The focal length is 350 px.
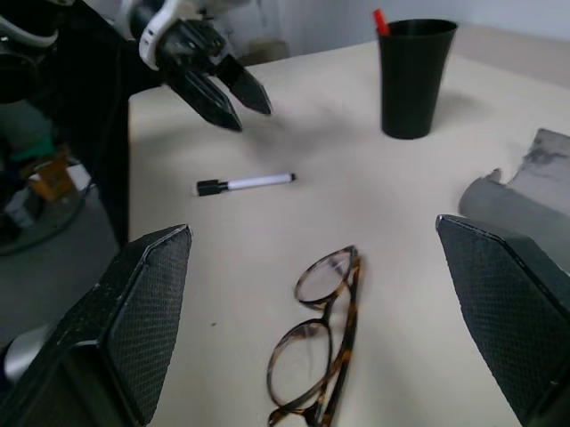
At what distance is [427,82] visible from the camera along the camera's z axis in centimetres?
36.9

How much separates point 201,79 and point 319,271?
180 mm

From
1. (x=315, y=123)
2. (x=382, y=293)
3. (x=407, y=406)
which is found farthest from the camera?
(x=315, y=123)

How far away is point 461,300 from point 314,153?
33.8cm

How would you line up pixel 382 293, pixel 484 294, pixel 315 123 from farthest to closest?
1. pixel 315 123
2. pixel 382 293
3. pixel 484 294

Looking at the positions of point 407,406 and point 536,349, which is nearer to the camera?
point 536,349

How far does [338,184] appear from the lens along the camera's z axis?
359 millimetres

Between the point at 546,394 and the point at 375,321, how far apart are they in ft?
0.579

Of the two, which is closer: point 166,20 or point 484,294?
point 484,294

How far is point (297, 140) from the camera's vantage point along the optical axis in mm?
443

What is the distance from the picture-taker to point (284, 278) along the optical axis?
0.886 ft

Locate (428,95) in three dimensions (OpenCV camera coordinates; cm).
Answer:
(15.9, -12.7, 38.2)

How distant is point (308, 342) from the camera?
0.226 m

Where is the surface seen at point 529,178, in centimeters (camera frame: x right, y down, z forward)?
(22.8, -3.1, 32.4)

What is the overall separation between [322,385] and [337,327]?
4.0 cm

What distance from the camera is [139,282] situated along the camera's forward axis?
6.6 centimetres

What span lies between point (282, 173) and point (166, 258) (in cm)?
31.4

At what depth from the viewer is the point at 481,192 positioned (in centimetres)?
28.2

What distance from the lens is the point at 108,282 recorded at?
65mm

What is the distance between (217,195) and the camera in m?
0.370

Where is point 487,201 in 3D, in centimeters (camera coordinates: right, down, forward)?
(16.2, -0.9, 27.8)

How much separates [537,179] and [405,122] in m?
0.143

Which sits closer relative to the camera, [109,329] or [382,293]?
[109,329]
